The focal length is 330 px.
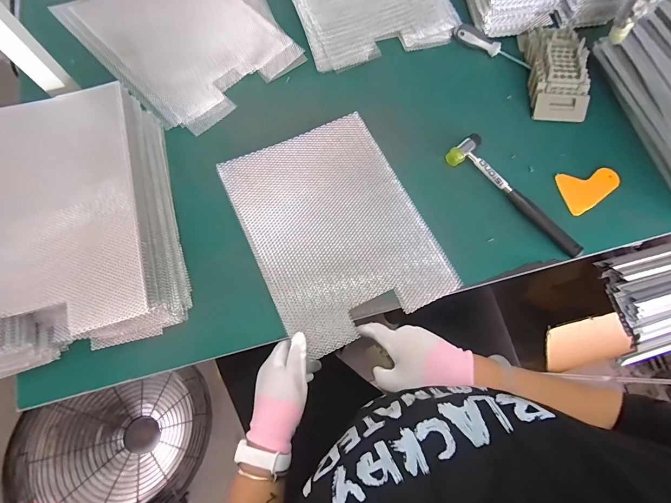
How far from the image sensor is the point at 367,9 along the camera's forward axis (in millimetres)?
615

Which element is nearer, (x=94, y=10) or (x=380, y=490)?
(x=380, y=490)

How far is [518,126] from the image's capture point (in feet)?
1.856

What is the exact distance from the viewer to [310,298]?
472mm

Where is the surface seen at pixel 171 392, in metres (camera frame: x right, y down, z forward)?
(-0.455, 0.392, 0.919)

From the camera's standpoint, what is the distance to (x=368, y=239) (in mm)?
504

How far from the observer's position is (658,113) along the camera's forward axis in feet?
1.676

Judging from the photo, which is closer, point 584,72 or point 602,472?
point 602,472

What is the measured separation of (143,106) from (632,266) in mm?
924

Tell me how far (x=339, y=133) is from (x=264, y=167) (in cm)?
13.7

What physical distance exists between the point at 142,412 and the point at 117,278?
632mm

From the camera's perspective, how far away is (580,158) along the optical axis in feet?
1.847

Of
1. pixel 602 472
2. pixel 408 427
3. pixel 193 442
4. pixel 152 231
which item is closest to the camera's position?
pixel 602 472

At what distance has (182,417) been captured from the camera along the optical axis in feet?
3.068

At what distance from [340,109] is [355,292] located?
12.86 inches

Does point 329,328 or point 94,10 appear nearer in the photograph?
point 329,328

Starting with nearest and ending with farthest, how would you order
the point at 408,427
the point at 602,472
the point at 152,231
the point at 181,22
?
the point at 602,472
the point at 408,427
the point at 152,231
the point at 181,22

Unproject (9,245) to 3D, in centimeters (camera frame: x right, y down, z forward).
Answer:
(-43.2, -0.8, 43.9)

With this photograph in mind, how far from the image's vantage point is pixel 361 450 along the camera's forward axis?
287 millimetres

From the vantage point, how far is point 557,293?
3.332 feet

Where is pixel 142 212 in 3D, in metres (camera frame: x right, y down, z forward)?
(-0.249, -0.050, 0.428)

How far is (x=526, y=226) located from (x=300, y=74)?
17.91 inches

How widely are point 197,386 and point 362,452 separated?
876 mm
